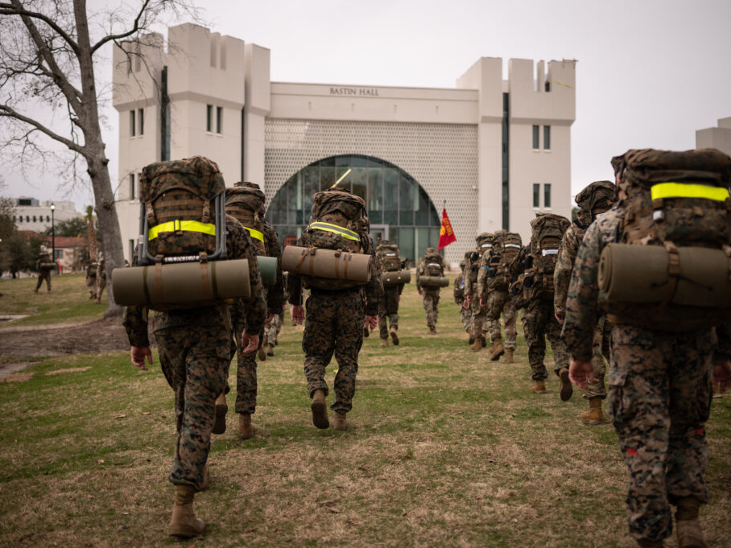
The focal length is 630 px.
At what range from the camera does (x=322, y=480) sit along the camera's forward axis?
4883 millimetres

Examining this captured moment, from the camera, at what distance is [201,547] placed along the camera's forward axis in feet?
12.2

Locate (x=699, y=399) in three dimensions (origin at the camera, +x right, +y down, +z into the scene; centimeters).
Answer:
(180, 68, 337)

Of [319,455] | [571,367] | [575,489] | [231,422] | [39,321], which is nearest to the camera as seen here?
[571,367]

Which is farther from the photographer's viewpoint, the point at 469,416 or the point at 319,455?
the point at 469,416

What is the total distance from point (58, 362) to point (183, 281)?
30.8 feet

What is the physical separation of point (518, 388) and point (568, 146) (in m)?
47.0

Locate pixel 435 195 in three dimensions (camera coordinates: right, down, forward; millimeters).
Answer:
(5833, -6463, 51998)

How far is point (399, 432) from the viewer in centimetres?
629

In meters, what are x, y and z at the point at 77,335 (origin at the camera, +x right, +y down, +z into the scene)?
(-7.28, 1.55, 16.01)

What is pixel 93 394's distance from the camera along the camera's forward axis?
28.3 ft

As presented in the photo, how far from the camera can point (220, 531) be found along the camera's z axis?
3.97 m

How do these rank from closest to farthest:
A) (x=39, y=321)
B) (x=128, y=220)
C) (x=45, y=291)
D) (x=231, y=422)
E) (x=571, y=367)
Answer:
1. (x=571, y=367)
2. (x=231, y=422)
3. (x=39, y=321)
4. (x=45, y=291)
5. (x=128, y=220)

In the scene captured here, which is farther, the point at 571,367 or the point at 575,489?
the point at 575,489

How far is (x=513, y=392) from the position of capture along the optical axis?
8.34 m

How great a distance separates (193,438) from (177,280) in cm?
100

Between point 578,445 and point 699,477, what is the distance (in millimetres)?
2402

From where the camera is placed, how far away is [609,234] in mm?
3582

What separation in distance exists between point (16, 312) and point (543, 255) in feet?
78.8

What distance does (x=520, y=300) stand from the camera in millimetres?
8297

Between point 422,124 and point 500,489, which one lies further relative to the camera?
point 422,124

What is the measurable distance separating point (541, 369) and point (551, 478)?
3473mm

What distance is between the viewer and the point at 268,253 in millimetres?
7283
